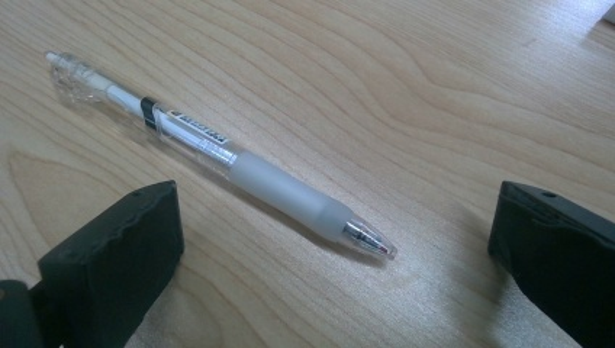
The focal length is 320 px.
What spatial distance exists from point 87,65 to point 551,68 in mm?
187

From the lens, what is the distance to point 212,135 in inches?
4.06

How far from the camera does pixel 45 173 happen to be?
108mm

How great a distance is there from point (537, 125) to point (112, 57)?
17.2cm

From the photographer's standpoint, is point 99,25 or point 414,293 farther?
point 99,25

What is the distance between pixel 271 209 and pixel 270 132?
0.030 m

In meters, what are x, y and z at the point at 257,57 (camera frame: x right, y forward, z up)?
(-0.021, 0.132, 0.049)

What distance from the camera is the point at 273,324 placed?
0.284 feet

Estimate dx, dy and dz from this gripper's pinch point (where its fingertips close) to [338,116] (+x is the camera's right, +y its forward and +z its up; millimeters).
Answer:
(3, 6, 28)

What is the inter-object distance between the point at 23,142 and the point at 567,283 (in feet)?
0.549

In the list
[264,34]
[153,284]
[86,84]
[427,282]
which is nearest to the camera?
[153,284]

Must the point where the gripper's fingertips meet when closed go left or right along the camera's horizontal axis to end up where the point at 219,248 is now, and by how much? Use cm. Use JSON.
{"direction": "left", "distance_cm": 3.5}

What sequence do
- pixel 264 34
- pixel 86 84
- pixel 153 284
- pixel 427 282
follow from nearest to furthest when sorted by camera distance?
pixel 153 284 → pixel 427 282 → pixel 86 84 → pixel 264 34

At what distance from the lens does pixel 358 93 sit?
12.3 cm

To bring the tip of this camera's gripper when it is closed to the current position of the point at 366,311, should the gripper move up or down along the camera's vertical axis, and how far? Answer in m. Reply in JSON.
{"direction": "down", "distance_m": 0.032}

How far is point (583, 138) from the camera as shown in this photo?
113 mm

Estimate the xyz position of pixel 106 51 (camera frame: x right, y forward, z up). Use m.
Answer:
(-0.086, 0.134, 0.052)

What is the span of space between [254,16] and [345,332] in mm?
133

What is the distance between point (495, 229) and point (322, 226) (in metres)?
0.046

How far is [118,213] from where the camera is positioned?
65mm

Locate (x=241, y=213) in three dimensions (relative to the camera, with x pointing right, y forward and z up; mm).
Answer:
(-21, 101, -13)

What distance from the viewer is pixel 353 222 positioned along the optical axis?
90 mm

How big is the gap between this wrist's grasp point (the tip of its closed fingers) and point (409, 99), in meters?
0.048

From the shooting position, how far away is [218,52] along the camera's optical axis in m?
0.133

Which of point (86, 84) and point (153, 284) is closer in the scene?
point (153, 284)

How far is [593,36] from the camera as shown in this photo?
0.137 metres

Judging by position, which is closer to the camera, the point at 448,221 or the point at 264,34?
the point at 448,221
